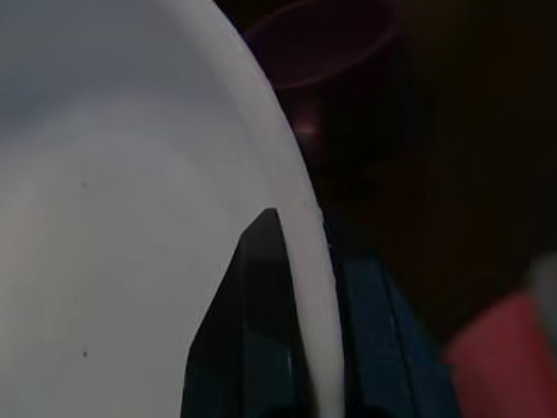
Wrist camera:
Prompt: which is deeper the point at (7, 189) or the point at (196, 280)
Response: the point at (7, 189)

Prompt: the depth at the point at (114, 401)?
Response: approximately 12.7cm

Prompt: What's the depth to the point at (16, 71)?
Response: approximately 12.5cm

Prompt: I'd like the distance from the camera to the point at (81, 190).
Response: approximately 13.2cm

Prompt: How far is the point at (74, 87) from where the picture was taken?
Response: approximately 12.5cm

